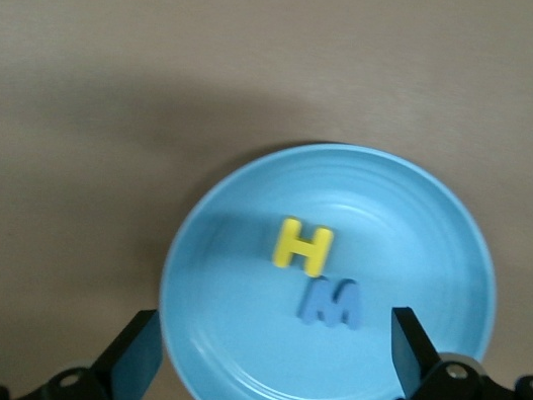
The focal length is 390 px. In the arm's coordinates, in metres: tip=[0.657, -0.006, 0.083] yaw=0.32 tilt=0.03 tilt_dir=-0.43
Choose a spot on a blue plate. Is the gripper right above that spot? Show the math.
Blue plate: pixel (407, 245)
Where the gripper would land: (280, 252)
Error right in the image ≈ 0.080 m
Error up in the image ≈ -0.001 m
Image right, in the arm's axes = (cos(yaw), sin(yaw)) = (cos(0.32), sin(0.32)) = (0.949, 0.315)
Image up, in the arm's axes = (-sin(yaw), cos(yaw)) = (-0.315, 0.949)
Move = error right × image right + error up × image up = 0.080 × (0.949, 0.315) + (-0.001) × (-0.315, 0.949) = (0.076, 0.024) m
Goal = tip + move = (0.657, -0.006) + (0.076, 0.024) = (0.733, 0.018) m
Distance to move = √(0.076² + 0.024²) = 0.080 m
Lined up (within 0.02 m)? 0.080 ≥ 0.02, so no
